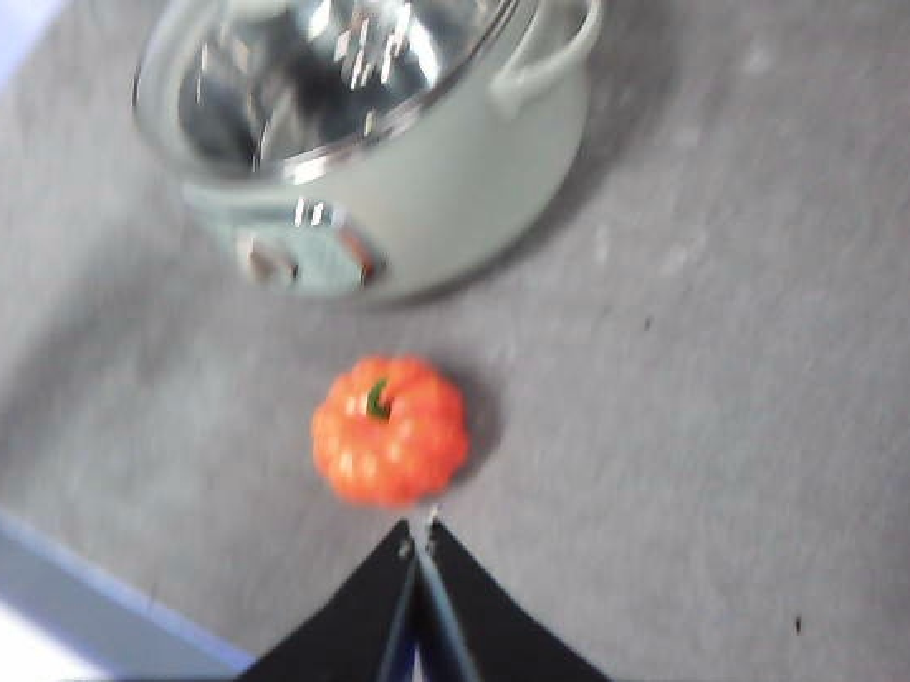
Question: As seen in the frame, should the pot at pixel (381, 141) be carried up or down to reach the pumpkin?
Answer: down

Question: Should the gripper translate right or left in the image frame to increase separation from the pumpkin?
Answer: right

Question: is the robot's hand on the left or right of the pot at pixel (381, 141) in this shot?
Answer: right

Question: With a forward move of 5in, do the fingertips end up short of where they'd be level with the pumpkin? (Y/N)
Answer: Y

